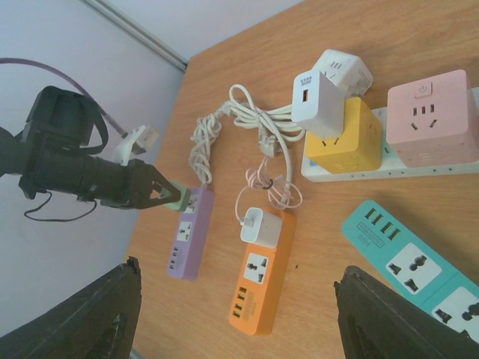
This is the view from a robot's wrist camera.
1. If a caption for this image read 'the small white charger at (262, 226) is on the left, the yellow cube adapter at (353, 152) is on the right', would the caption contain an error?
no
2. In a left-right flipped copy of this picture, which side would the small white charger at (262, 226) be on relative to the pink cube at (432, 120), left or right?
right
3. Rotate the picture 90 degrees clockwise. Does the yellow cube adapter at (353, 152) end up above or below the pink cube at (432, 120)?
above
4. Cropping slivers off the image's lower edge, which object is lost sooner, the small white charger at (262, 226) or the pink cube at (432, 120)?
the small white charger
